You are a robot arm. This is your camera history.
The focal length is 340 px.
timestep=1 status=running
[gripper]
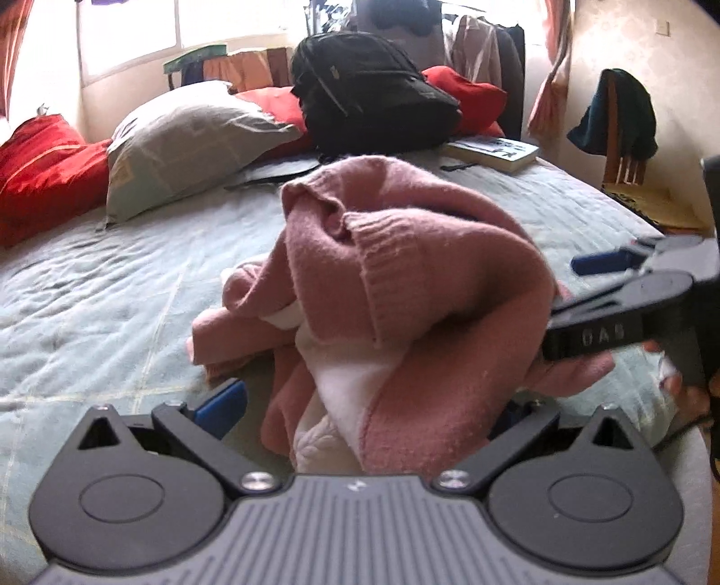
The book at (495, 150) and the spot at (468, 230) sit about 754 mm from each other.
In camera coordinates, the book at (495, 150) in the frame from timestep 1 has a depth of 725 mm.
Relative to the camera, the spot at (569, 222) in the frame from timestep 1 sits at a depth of 472 mm.
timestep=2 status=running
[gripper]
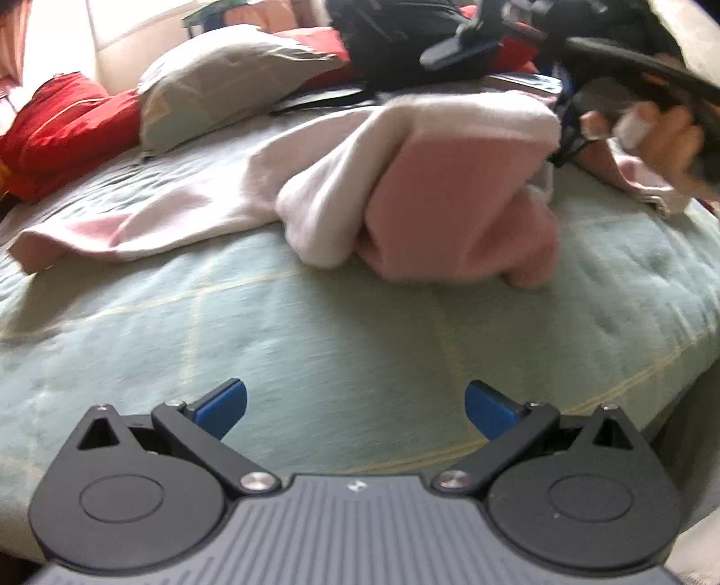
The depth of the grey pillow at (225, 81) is 534 mm.
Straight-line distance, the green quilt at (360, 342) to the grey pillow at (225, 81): 641 mm.
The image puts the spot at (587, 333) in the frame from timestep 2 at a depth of 185 mm.
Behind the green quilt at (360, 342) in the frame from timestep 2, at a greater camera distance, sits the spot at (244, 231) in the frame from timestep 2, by 87 mm.
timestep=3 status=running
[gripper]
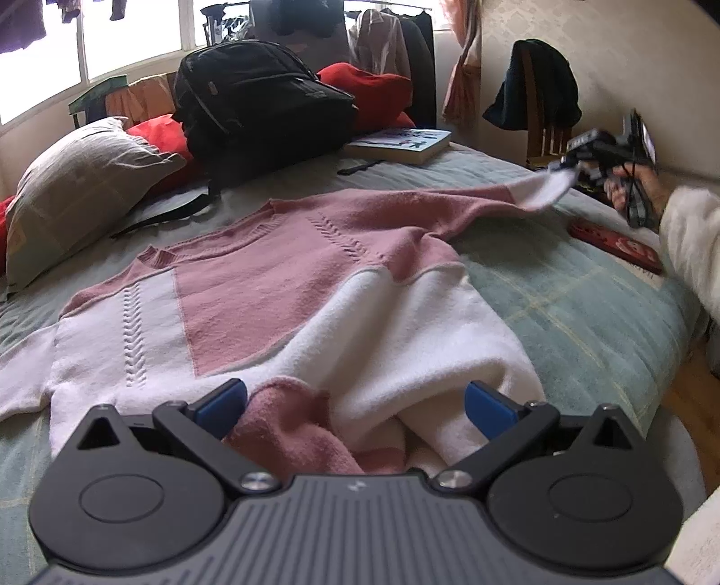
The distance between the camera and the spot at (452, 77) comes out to 1721 mm.
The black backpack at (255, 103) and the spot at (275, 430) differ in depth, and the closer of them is the spot at (275, 430).
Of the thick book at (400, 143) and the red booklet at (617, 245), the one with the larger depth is the thick book.
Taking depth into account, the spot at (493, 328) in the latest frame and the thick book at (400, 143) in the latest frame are 611 mm apart.
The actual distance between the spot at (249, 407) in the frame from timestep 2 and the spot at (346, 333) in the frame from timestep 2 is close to 73 mm.
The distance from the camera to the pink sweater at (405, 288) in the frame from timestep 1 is 131 mm.
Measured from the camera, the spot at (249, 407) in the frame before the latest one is 173 mm away.
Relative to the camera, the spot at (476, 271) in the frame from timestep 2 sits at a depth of 205 mm.
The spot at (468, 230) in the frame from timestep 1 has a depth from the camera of 129 mm.
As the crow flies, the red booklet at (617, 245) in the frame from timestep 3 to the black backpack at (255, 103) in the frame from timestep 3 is 648 mm.
